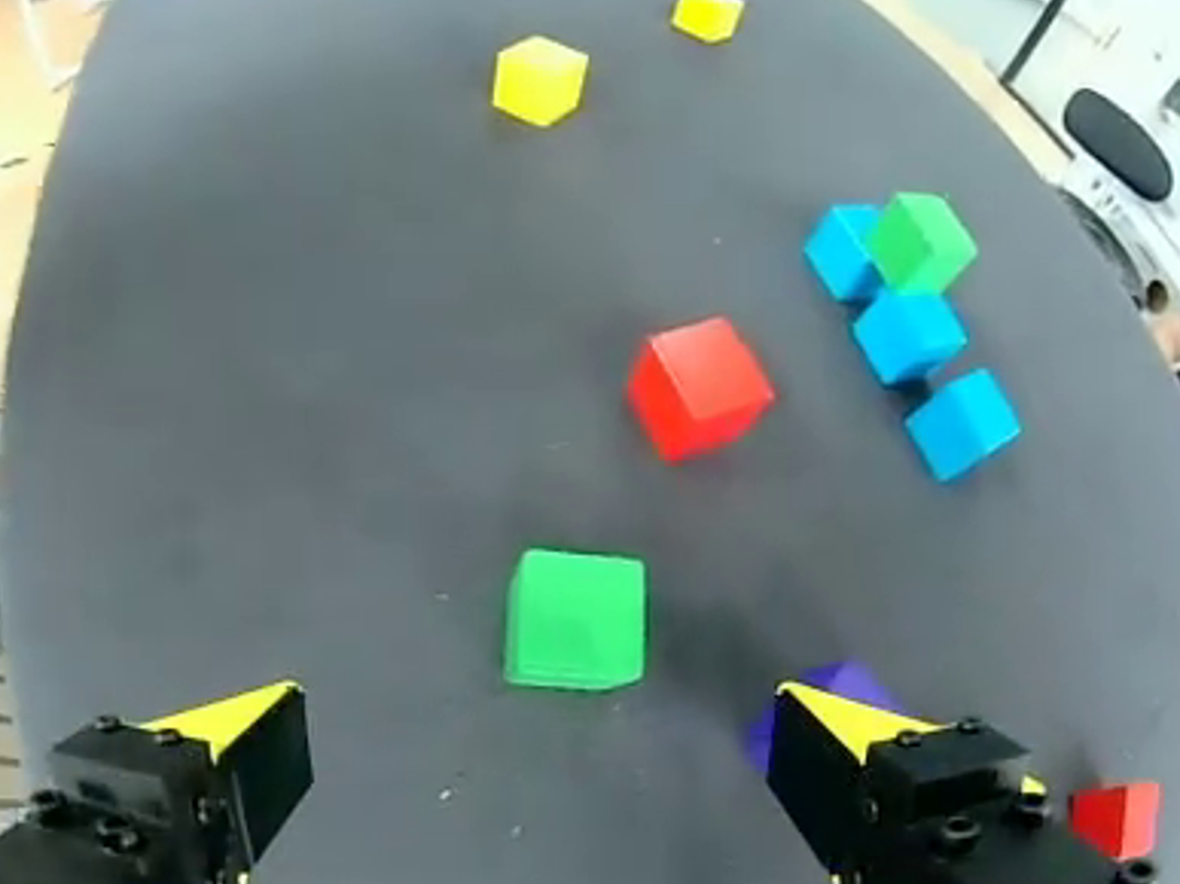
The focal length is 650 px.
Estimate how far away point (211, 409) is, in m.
0.182
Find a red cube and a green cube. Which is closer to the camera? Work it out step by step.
Red cube: at (702, 391), depth ≈ 17.9 cm
Green cube: at (574, 598), depth ≈ 14.6 cm
Compare the depths: 14.6 < 17.9
Closer: green cube
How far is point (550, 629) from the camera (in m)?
0.142
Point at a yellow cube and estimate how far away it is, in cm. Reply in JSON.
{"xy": [538, 71], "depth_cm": 24.3}
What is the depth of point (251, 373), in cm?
19.0
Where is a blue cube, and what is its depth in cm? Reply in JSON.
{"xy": [965, 422], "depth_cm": 20.0}
